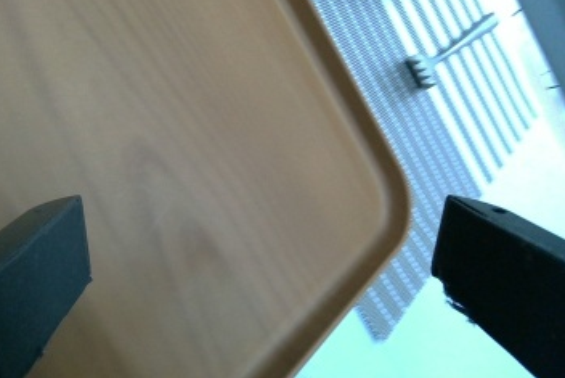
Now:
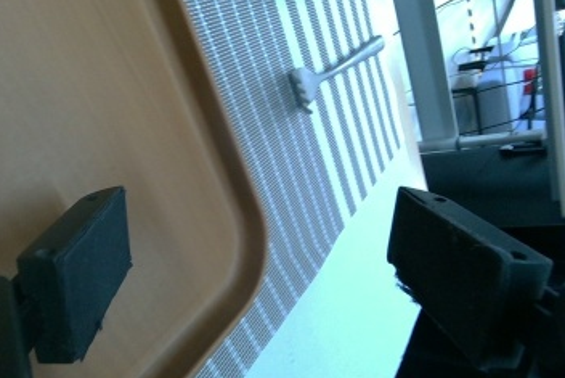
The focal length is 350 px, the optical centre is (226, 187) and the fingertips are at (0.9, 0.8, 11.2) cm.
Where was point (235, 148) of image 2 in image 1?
[374, 124]
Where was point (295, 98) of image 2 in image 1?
[414, 80]
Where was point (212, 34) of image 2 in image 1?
[338, 38]
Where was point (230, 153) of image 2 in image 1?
[369, 126]
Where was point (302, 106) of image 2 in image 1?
[422, 85]
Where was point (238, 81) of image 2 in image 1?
[364, 72]
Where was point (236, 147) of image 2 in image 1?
[373, 120]
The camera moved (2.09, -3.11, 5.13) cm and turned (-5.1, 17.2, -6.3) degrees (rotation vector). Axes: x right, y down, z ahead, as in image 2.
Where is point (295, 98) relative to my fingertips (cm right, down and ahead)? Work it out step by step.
Same point in image 1: (414, 80)
Lens distortion: small
With the camera's turn undone = (414, 80) rotated by (5.1, -17.2, 6.3) degrees = (309, 73)
Shift in y = 73 - 98 = -25 px
Pixels from centre = 73 - 187 = -114 px
Depth = (focal length * move down - pixels from centre * move ahead) / shift = (350 * (-3.11) - (-114) * 5.13) / (-25) = (-1088.5 - (-584.82)) / (-25) = -503.68 / (-25) = 20.1 cm
Right of the camera = (x - centre x) * depth / focal length = (295 - 226) * 20.1 / 350 = 4.0 cm
Down from the camera = (y - centre y) * depth / focal length = (98 - 187) * 20.1 / 350 = -5.1 cm
Offset = (right, down, depth) - fingertips = (4.0, -5.1, 20.1) - (0.9, 0.8, 11.2) = (3.1, -5.9, 8.9) cm
Would closing now pinch that exact spot? no
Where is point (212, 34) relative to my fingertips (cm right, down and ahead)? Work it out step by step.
Same point in image 1: (338, 38)
Lens distortion: small
With the camera's turn undone = (338, 38) rotated by (5.1, -17.2, 6.3) degrees = (249, 17)
Shift in x = 249 - 212 = 37 px
Pixels from centre = 249 - 226 = 23 px
Depth = (focal length * move right - pixels from centre * move ahead) / shift = (350 * 2.09 - 23 * 5.13) / 37 = (731.5 - 117.99) / 37 = 613.51 / 37 = 16.6 cm
Right of the camera = (x - centre x) * depth / focal length = (212 - 226) * 16.6 / 350 = -0.7 cm
Down from the camera = (y - centre y) * depth / focal length = (34 - 187) * 16.6 / 350 = -7.3 cm
Offset = (right, down, depth) - fingertips = (-0.7, -7.3, 16.6) - (0.9, 0.8, 11.2) = (-1.6, -8.1, 5.4) cm
Would closing now pinch that exact spot? no
